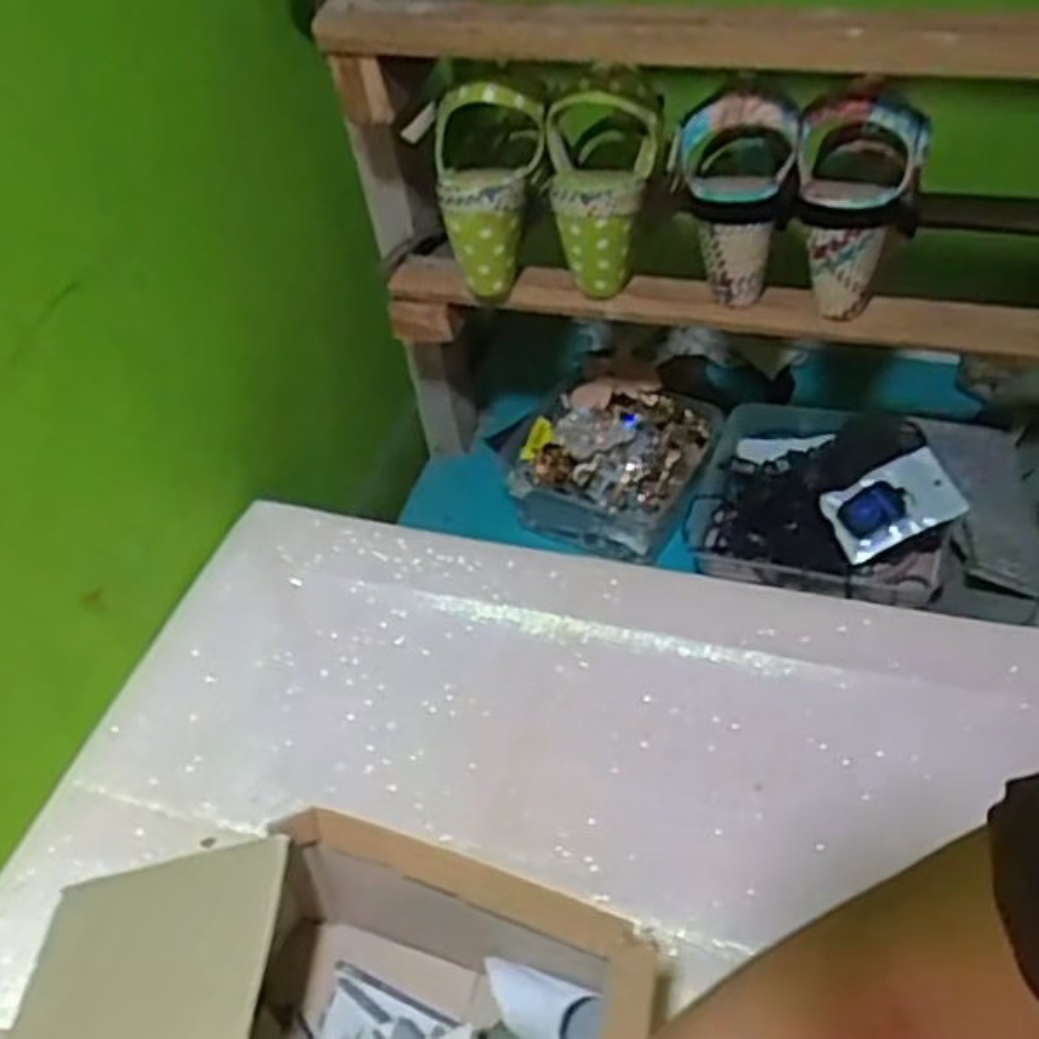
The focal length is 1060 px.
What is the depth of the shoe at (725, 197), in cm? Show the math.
Opposite edges: (757, 88), (718, 303)
Physical size across the view ≈ 14.8 cm
Apparent size = √((757 - 718)² + (303 - 88)²) = 219 px
Depth = focal length × physical size / apparent size = 1060 × 14.8 / 219 = 71.6 cm
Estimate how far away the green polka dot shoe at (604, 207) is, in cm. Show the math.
Opposite edges: (633, 99), (586, 297)
Physical size across the view ≈ 14.2 cm
Apparent size = √((633 - 586)² + (297 - 99)²) = 204 px
Depth = focal length × physical size / apparent size = 1060 × 14.2 / 204 = 73.8 cm
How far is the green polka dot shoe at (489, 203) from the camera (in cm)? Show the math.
Opposite edges: (497, 80), (482, 302)
Physical size across the view ≈ 15.5 cm
Apparent size = √((497 - 482)² + (302 - 80)²) = 223 px
Depth = focal length × physical size / apparent size = 1060 × 15.5 / 223 = 73.7 cm
